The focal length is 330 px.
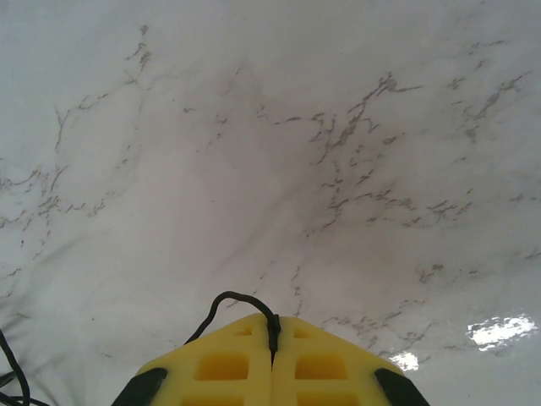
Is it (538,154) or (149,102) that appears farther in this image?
(149,102)

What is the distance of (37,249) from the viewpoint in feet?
0.50

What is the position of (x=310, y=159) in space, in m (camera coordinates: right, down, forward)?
(0.014, -0.016, 0.114)

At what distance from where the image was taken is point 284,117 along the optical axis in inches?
4.51

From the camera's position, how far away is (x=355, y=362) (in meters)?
0.07

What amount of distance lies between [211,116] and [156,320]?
0.09 meters

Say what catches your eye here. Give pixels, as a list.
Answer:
- black cable (243,297)

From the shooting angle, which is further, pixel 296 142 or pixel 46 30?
pixel 46 30

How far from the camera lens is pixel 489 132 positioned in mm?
98

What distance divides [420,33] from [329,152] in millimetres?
45

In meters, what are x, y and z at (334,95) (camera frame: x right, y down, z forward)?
(0.021, -0.036, 0.109)

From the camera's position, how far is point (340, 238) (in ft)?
0.37

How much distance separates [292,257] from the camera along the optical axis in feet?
0.39

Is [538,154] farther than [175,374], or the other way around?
[538,154]

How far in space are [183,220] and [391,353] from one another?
0.292ft

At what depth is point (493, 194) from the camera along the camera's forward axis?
9.9 cm

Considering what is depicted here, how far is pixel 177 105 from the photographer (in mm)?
126
